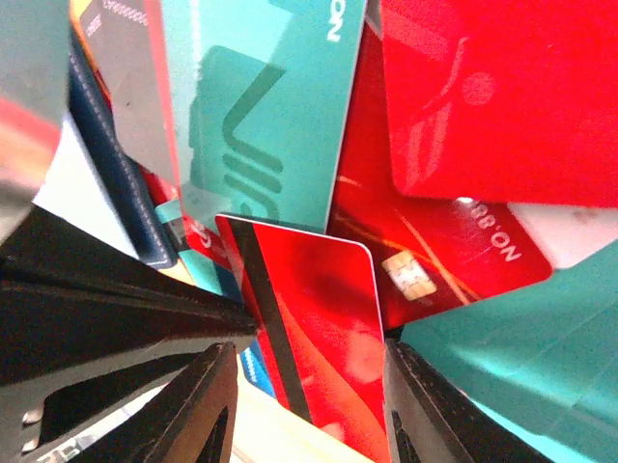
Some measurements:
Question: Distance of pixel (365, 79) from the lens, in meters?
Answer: approximately 0.07m

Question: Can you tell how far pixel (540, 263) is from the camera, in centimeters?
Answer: approximately 6cm

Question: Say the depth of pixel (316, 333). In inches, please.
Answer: approximately 4in

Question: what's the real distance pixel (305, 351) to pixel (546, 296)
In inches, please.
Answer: approximately 3in

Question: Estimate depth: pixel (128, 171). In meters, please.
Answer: approximately 0.14m

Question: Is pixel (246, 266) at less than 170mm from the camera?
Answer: yes

